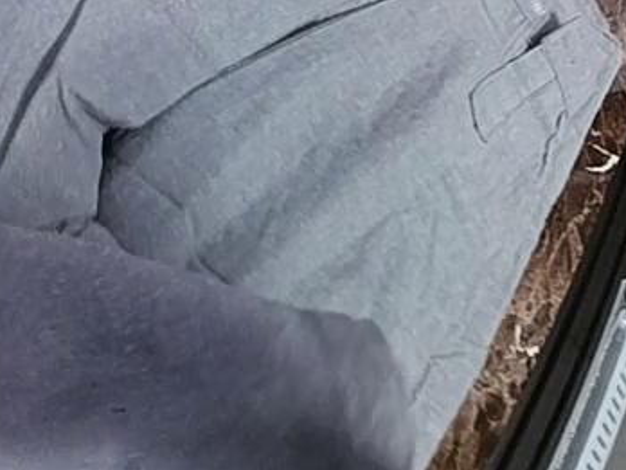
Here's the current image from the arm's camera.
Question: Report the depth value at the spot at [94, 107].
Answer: roughly 18.4 cm

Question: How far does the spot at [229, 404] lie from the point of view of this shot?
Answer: roughly 13.7 cm

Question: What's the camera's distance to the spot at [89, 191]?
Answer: roughly 17.6 cm

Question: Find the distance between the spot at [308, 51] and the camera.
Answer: roughly 24.2 cm

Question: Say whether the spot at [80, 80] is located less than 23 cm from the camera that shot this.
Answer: yes

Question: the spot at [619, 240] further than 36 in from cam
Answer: no

